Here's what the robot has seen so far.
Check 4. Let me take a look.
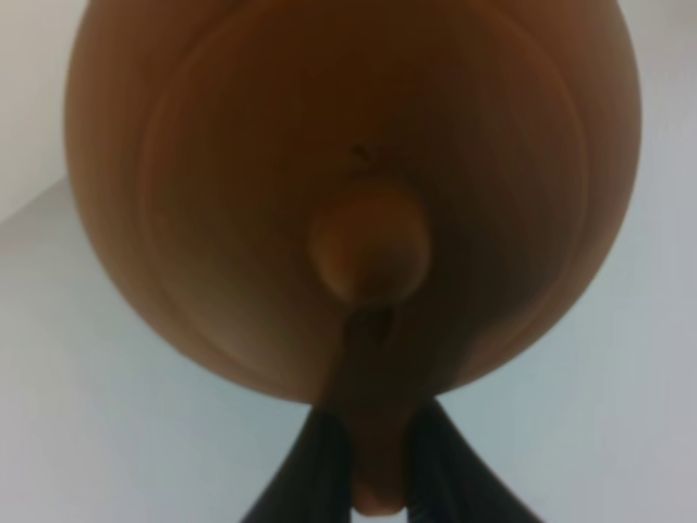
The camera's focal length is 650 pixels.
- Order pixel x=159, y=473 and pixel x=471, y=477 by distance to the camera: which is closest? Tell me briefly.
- Pixel x=471, y=477.
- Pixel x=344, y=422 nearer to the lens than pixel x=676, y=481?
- yes
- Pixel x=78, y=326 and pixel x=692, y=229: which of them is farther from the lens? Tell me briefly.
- pixel x=78, y=326
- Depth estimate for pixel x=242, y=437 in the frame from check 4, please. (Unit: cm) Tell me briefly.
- The depth is 29.3 cm.
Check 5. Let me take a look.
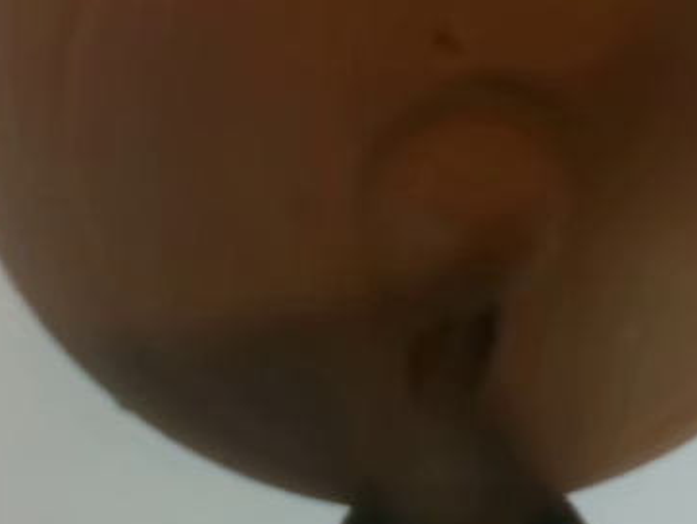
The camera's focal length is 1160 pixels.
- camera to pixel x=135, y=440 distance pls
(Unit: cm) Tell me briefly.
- 24.7 cm, roughly.
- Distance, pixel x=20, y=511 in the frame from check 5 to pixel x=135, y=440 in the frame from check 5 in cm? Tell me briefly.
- roughly 3.0 cm
